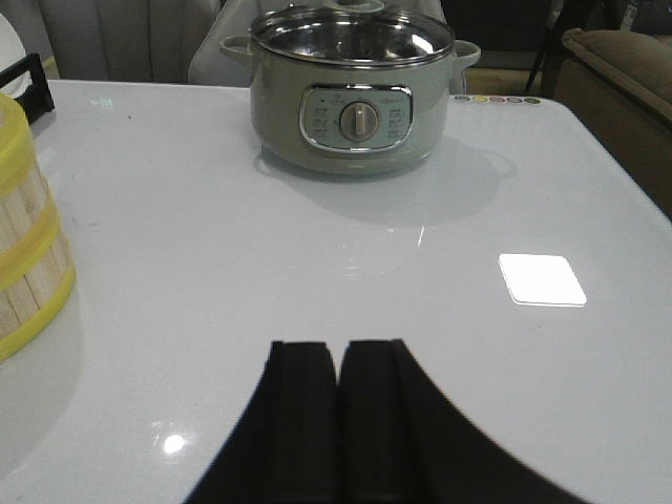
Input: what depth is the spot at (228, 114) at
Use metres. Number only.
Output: 0.76
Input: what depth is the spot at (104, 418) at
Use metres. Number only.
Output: 0.35
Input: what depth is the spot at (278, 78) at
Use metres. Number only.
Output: 0.56
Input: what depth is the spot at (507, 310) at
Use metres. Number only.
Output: 0.44
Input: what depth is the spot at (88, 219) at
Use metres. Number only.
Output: 0.54
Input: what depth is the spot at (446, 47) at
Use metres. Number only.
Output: 0.57
